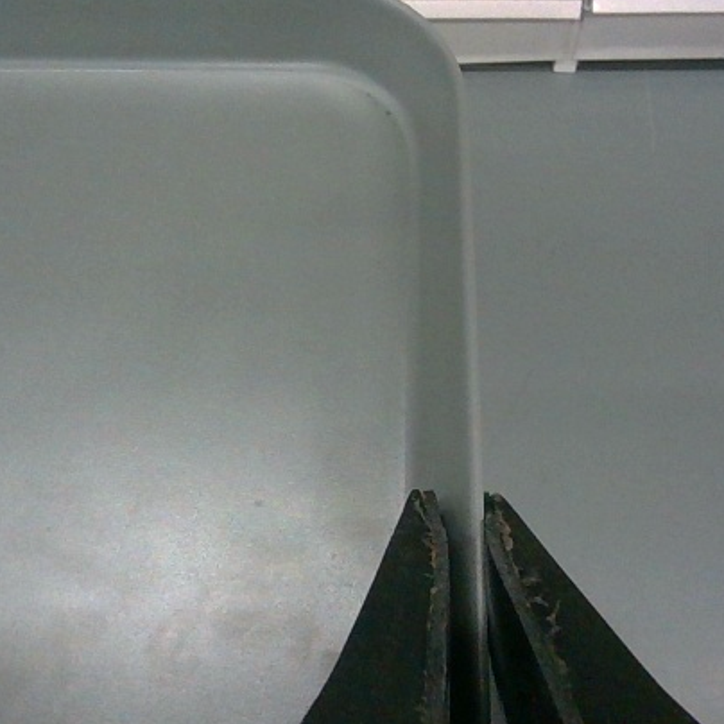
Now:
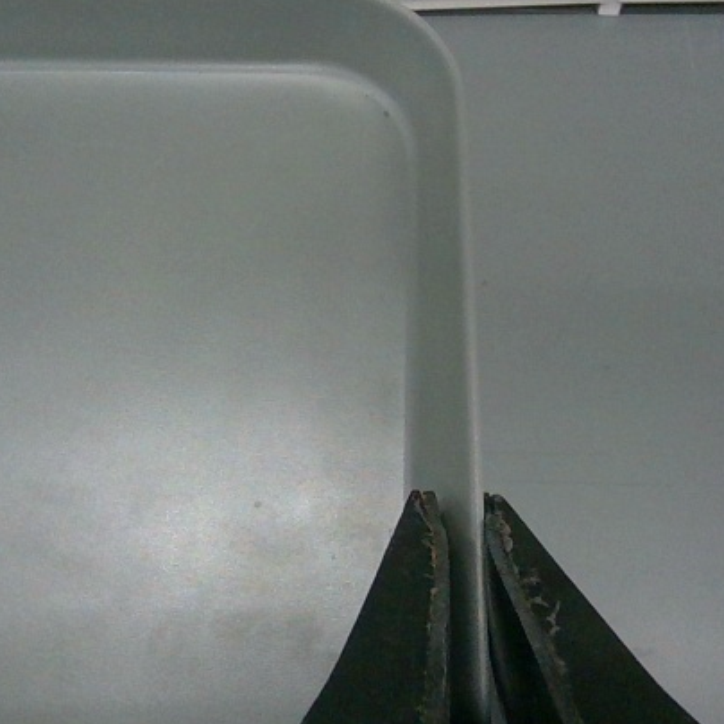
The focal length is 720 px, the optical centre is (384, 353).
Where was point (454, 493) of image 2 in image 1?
on the gripper
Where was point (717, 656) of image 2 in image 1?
out of view
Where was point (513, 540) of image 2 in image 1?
on the gripper
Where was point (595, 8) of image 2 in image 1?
[551, 65]
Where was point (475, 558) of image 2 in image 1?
on the gripper
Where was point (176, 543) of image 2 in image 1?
moved
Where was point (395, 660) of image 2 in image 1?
on the gripper
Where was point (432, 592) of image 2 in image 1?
on the gripper
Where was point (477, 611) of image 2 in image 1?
on the gripper
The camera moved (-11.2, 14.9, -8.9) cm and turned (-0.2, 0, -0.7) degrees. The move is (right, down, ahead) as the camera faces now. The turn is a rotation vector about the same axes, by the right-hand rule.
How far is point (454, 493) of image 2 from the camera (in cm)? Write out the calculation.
Match in image 1: it moves with the camera, so can't triangulate
Depth ≈ 8.8 cm
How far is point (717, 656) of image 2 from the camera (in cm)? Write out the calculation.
Match in image 1: out of view, so can't triangulate
Depth ≈ 84.7 cm
